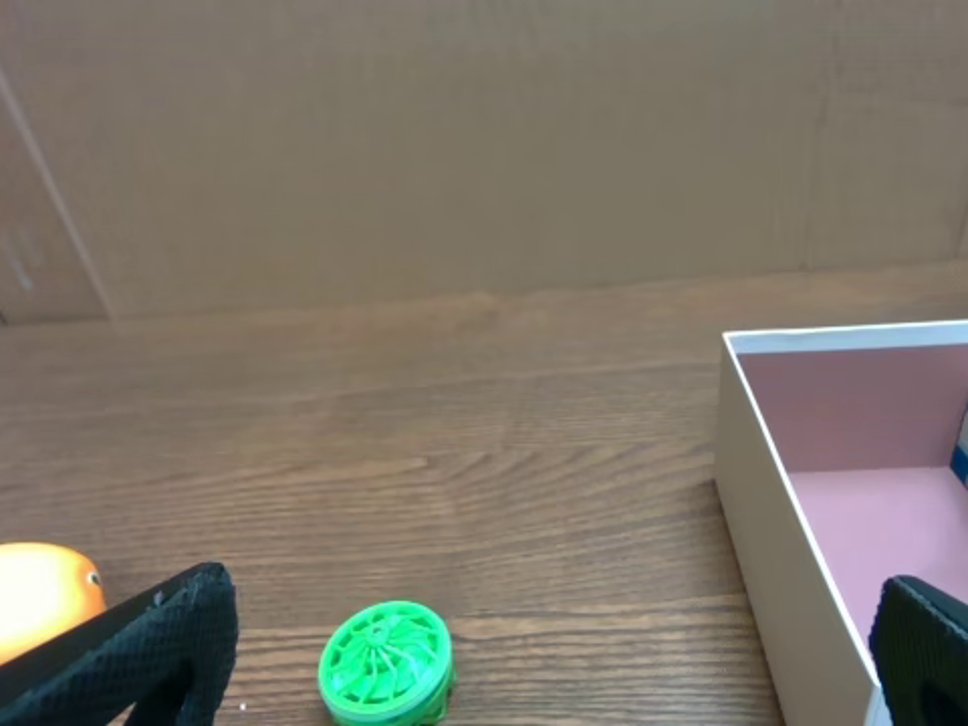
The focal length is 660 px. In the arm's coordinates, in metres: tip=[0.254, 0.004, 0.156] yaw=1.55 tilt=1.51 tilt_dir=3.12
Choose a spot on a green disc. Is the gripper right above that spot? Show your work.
Green disc: at (388, 652)
Spot straight below the gripper: below the image
Offset right in the image ≈ -0.072 m
Offset up in the image ≈ 0.097 m
Image right, in the arm's axes = (cos(yaw), sin(yaw)) = (cos(1.55), sin(1.55)) = (0.021, 1.000)
Image up, in the arm's axes = (-sin(yaw), cos(yaw)) = (-1.000, 0.021)
Move = offset right * image right + offset up * image up = -0.072 * (0.021, 1.000) + 0.097 * (-1.000, 0.021) = (-0.099, -0.070) m
Goal = tip + move = (0.254, 0.004) + (-0.099, -0.070) = (0.155, -0.066) m
Distance to move = sqrt((-0.099)^2 + (-0.070)^2) = 0.121 m
Lined up (within 0.02 m)? 0.121 >= 0.02, so no
